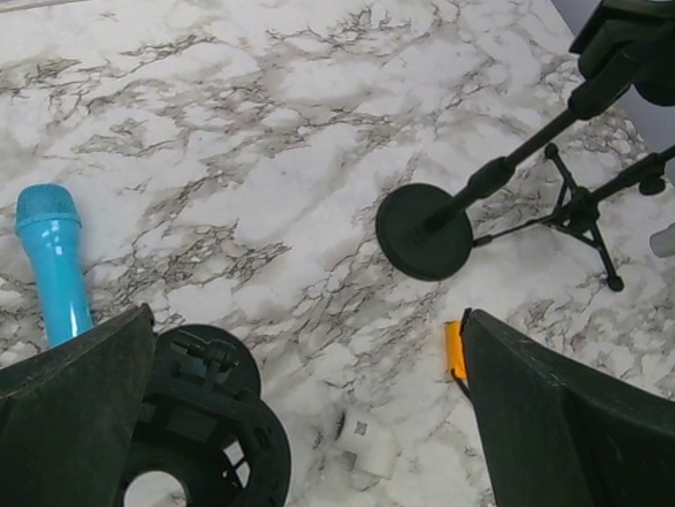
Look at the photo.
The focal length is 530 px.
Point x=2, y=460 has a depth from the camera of 8 cm.
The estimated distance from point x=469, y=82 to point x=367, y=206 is 25 cm.
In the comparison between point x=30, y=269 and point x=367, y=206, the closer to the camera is point x=30, y=269.
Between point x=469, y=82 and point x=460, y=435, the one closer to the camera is point x=460, y=435.
